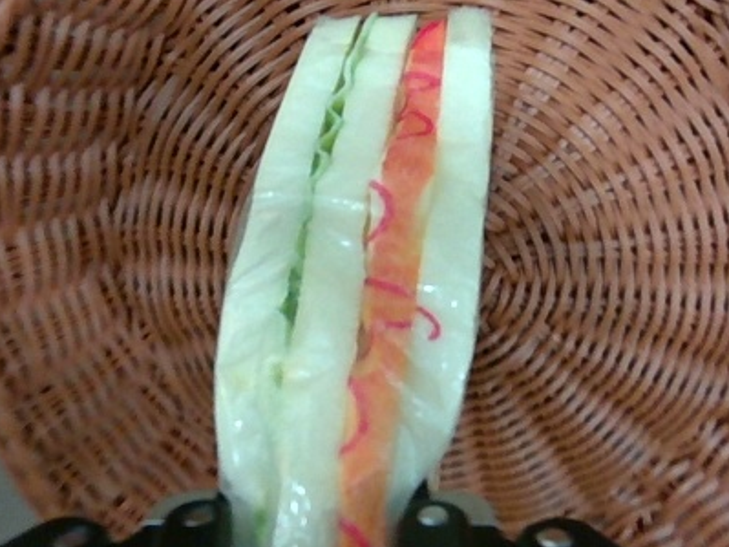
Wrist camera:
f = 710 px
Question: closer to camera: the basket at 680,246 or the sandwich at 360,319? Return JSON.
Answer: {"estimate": "sandwich"}

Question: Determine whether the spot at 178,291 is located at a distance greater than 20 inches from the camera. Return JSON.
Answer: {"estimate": false}

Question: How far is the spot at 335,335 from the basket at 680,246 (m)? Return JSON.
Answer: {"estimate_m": 0.127}

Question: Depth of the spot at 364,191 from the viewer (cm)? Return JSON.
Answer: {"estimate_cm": 15.4}

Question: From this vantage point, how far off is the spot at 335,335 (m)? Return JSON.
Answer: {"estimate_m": 0.141}

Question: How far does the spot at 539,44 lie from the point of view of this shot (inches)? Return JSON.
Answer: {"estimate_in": 8.2}

